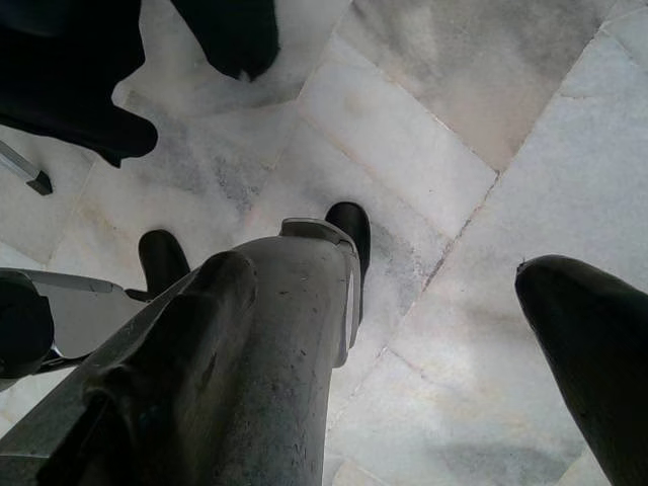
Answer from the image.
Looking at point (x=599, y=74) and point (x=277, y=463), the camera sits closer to point (x=277, y=463).
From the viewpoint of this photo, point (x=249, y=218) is 24.3 in away.
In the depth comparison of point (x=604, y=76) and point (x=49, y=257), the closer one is point (x=604, y=76).
